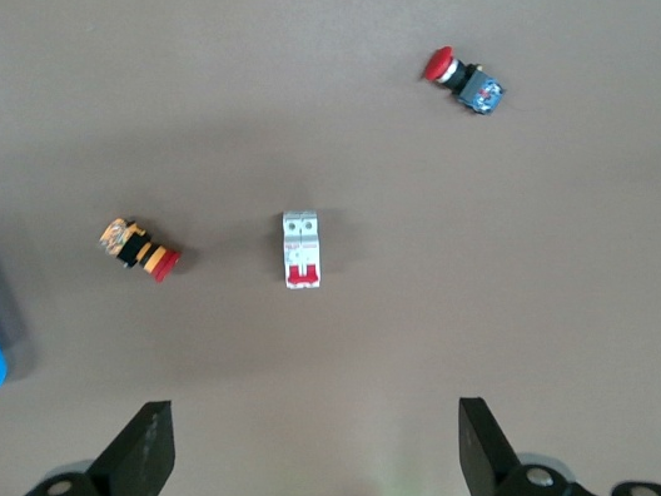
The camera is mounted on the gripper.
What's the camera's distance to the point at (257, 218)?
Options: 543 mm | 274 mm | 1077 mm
543 mm
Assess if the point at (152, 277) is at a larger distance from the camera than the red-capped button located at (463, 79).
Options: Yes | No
Yes
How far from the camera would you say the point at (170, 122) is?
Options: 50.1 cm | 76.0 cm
50.1 cm
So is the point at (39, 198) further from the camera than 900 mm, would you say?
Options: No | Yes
No
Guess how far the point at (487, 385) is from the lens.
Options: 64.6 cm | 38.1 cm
64.6 cm
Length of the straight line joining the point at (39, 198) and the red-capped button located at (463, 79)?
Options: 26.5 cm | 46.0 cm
46.0 cm
